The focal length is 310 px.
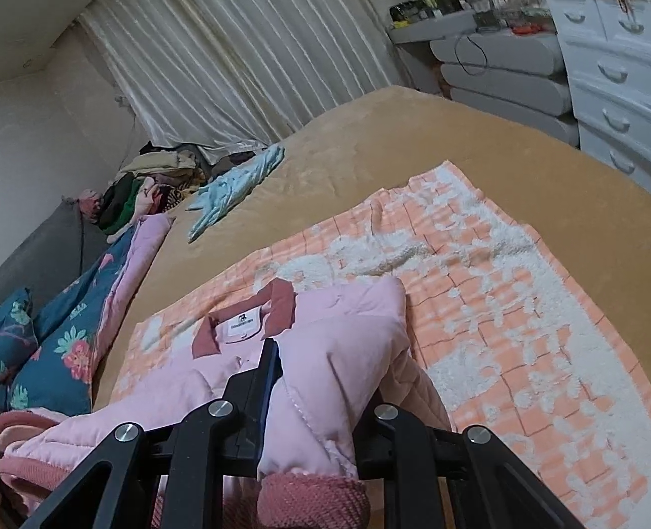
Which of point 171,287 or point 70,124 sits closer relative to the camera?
point 171,287

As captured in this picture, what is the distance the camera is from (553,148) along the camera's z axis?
0.483 m

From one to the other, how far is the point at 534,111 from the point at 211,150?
97.45 inches

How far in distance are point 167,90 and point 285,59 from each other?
1.058m

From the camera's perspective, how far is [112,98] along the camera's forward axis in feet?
6.943

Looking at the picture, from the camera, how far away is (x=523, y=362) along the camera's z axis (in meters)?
0.279

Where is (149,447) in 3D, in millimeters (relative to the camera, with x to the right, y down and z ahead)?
(-45, 47, 60)

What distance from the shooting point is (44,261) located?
1.345 m

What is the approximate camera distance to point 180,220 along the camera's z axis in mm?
1502

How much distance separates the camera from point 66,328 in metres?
0.768

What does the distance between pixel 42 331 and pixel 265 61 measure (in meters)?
2.474

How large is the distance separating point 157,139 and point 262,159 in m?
1.729

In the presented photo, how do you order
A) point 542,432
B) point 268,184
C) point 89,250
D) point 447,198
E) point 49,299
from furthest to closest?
point 89,250
point 49,299
point 268,184
point 447,198
point 542,432

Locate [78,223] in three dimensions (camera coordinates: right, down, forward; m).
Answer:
(-1.766, -0.312, 1.694)

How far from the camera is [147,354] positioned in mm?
692

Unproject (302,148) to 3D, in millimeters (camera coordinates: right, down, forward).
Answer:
(-93, -507, 1282)

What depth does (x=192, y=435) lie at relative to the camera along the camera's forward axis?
0.202 ft

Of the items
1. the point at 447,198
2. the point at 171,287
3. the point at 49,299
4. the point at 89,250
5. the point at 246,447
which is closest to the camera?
the point at 246,447

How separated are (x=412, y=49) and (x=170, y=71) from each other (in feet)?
6.907

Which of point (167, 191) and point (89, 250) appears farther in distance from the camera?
point (167, 191)

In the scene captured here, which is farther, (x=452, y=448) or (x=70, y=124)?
(x=70, y=124)

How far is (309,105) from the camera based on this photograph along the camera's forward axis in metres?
2.454

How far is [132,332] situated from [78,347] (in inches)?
7.99
